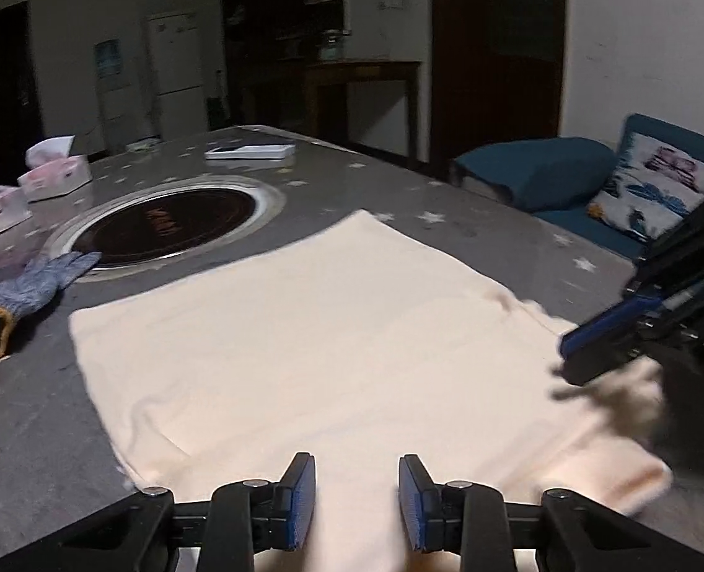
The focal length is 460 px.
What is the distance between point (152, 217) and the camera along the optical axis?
551 millimetres

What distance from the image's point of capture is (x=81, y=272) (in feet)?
1.345

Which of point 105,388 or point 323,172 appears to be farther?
point 323,172

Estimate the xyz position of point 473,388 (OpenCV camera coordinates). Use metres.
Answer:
(0.062, 0.051, 0.225)

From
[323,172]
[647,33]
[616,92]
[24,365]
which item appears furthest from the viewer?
[616,92]

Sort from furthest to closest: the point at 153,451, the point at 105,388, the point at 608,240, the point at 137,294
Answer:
the point at 608,240, the point at 137,294, the point at 105,388, the point at 153,451

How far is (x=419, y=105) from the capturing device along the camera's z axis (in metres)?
2.593

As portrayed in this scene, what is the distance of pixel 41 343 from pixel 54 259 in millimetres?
169

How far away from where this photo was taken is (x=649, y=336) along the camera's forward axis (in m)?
0.161

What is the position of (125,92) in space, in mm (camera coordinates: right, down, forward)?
(-2299, -2077, 4050)

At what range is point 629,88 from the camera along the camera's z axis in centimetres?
151.2

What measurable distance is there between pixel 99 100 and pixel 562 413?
16.542 ft

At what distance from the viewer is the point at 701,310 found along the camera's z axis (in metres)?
0.141

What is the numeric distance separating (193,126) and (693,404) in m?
4.810

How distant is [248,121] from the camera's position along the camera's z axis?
280.2 cm

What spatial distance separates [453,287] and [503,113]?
7.421ft

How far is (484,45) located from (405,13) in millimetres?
504

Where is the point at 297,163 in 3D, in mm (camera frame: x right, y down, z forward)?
(-85, -197, 714)

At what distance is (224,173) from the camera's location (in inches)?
27.30

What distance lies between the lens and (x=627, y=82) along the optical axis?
4.951 ft

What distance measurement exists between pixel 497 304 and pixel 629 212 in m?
1.274

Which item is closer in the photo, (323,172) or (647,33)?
(323,172)

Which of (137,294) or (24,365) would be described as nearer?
(24,365)
